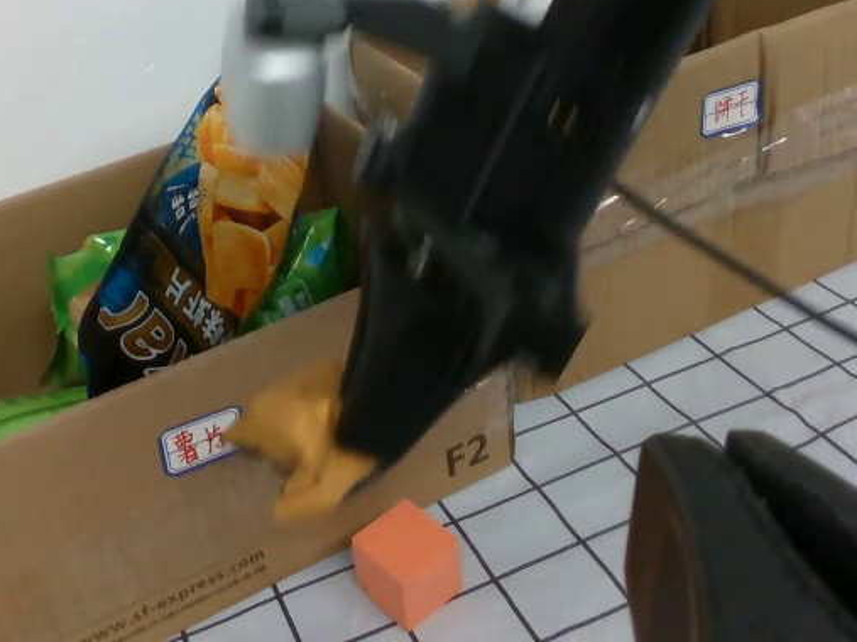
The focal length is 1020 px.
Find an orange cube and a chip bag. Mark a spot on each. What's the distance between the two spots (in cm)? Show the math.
Orange cube: pixel (408, 565), depth ≈ 46.7 cm
Chip bag: pixel (190, 274), depth ≈ 46.3 cm
Offset in the image plane ≈ 16.6 cm
Depth offset = 46.7 - 46.3 = 0.4 cm
Distance = √(offset in the image plane² + depth offset²) = √(16.6² + 0.4²) = 16.6 cm
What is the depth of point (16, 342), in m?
0.61
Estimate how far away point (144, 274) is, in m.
0.43
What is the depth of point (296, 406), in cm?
32.1
